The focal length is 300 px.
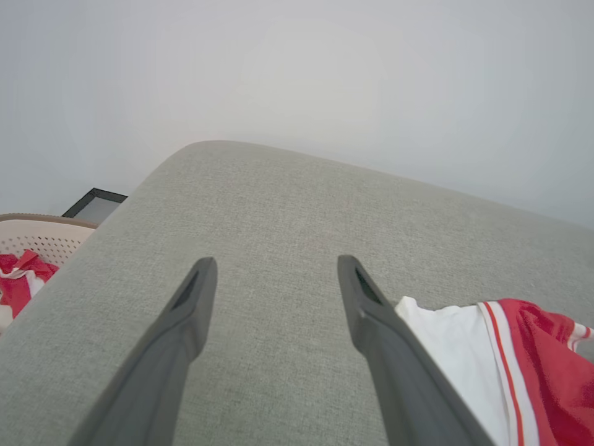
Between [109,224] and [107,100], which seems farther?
[107,100]

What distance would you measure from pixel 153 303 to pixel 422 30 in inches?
20.42

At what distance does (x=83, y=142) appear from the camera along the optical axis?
0.71 m

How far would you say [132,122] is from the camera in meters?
0.65

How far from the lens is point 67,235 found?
0.59 meters

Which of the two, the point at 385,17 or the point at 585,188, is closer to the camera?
the point at 385,17

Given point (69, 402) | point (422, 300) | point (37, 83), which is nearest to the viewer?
point (69, 402)

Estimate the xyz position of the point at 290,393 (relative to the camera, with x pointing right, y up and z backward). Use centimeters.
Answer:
(-0.5, -12.0, -21.7)

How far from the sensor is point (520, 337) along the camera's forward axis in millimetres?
254

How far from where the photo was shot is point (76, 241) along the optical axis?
1.967ft

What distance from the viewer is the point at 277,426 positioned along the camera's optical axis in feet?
0.67

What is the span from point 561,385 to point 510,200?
0.50 meters

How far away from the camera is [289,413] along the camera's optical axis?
20.9cm

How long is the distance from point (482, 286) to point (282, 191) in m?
0.23

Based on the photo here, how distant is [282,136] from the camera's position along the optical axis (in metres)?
0.61

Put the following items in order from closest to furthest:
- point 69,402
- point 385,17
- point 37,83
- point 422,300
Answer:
point 69,402 < point 422,300 < point 385,17 < point 37,83

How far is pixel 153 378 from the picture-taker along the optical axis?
2.48 inches

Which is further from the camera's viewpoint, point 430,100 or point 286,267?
point 430,100

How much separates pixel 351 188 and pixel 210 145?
228mm

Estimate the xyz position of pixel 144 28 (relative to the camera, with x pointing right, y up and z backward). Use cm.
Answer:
(-27.2, 34.8, -51.1)

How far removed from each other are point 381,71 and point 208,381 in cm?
50.8

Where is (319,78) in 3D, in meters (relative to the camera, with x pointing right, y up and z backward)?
(0.039, 0.252, -0.526)

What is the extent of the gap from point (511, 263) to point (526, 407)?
0.494ft
